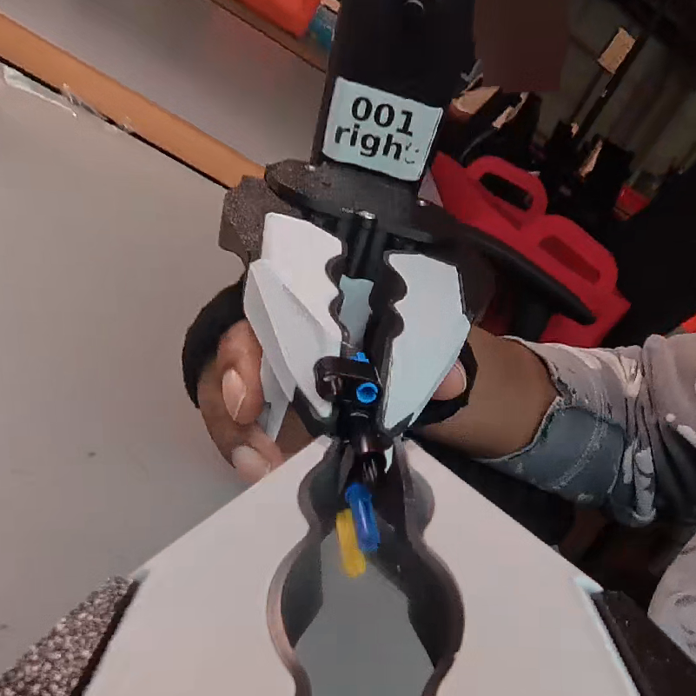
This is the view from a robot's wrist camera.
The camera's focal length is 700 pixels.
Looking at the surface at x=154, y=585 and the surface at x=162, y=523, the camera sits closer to the surface at x=154, y=585.
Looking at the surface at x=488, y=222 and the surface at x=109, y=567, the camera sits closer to the surface at x=109, y=567.
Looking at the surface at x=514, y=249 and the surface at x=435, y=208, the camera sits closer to the surface at x=435, y=208.
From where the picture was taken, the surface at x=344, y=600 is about 29.0 cm away.
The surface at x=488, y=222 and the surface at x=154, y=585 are 106.2 cm apart.
